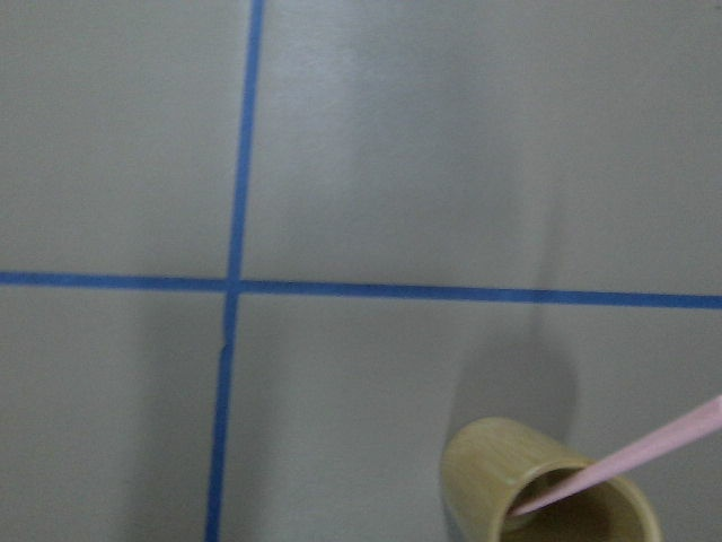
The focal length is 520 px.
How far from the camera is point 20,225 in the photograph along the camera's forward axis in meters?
0.38

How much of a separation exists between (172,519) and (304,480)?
94 millimetres

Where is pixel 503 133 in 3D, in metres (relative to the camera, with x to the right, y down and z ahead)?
(0.108, -0.104, 0.400)

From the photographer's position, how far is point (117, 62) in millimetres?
402

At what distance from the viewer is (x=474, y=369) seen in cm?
37.7

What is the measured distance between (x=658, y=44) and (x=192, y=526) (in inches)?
19.76

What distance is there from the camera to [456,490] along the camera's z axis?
31.2 cm

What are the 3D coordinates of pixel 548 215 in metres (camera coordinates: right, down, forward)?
(0.140, -0.041, 0.392)

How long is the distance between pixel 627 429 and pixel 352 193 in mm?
262

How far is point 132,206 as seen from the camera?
387mm

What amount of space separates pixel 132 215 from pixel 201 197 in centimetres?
5.2

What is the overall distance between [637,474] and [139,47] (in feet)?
1.60

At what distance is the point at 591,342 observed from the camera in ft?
1.25

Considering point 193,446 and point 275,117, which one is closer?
point 193,446

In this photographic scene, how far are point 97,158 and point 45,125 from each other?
4.8 cm

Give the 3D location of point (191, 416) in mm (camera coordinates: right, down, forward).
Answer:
(-121, 104, 369)

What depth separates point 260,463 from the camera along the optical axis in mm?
366

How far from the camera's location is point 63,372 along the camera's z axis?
0.37 m

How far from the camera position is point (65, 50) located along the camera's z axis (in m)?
0.40

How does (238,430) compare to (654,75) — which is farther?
(654,75)

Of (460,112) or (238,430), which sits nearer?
(238,430)
